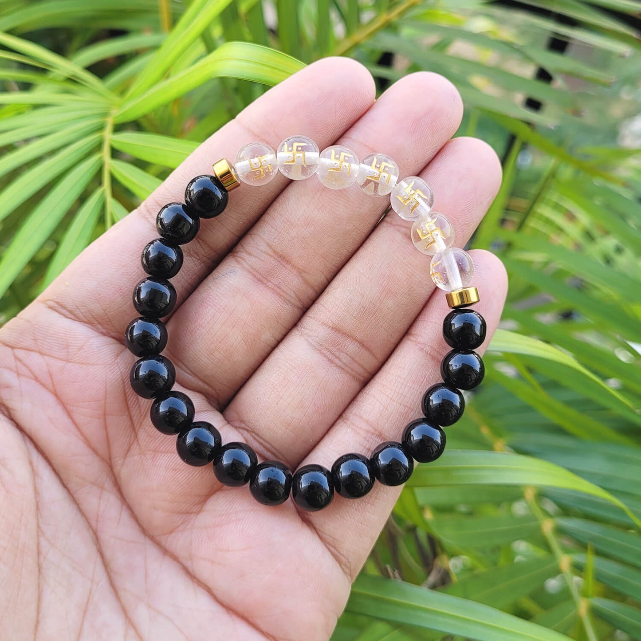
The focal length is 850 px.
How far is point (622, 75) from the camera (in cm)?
19.8
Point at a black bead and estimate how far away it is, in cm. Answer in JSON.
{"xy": [312, 488], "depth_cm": 14.9}
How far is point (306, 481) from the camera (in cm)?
15.0
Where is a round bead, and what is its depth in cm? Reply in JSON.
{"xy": [298, 157], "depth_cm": 16.1}
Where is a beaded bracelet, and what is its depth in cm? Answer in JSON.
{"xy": [163, 302], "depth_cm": 15.6}
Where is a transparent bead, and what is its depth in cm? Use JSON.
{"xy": [412, 198], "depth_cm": 16.1}
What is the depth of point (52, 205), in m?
0.154
